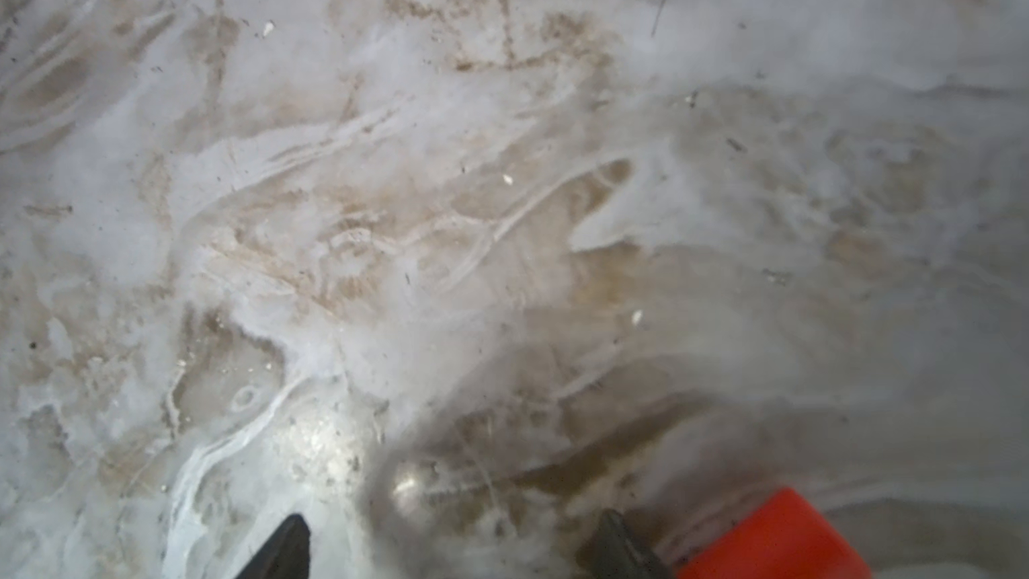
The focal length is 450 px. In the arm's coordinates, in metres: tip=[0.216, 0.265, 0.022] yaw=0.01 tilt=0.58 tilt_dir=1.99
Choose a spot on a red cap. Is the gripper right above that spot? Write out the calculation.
Red cap: at (773, 566)
Where the gripper would land: (465, 519)
Offset right in the picture: about 0.060 m
Offset up in the picture: about 0.000 m
Picture right, in the arm's axes = (cos(yaw), sin(yaw)) = (cos(0.01), sin(0.01)) = (1.000, 0.010)
Picture up, in the arm's axes = (-sin(yaw), cos(yaw)) = (-0.010, 1.000)
Move = offset right * picture right + offset up * picture up = 0.060 * (1.000, 0.010) + 0.000 * (-0.010, 1.000) = (0.060, 0.001) m
New position = tip + move = (0.216, 0.265) + (0.060, 0.001) = (0.276, 0.266) m
Distance to move = sqrt(0.060^2 + 0.001^2) = 0.060 m
Lined up (within 0.02 m)? 0.060 >= 0.02, so no
